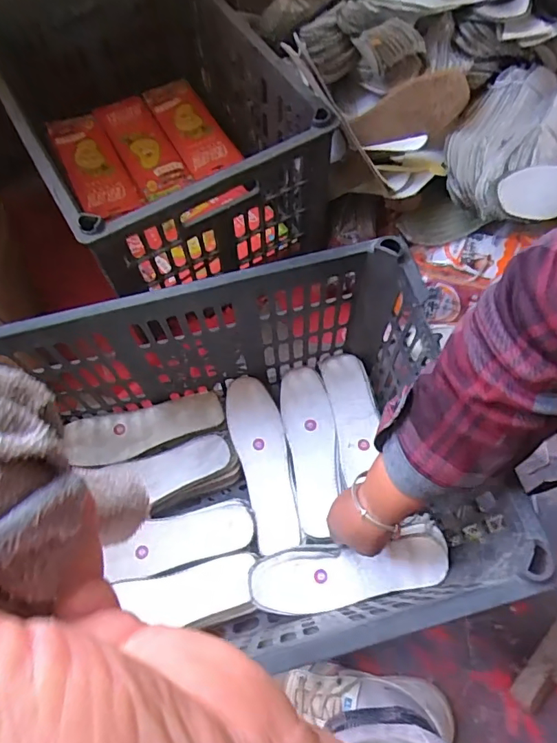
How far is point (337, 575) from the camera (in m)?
0.531
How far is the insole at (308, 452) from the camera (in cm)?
64.0
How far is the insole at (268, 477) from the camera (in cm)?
63.4
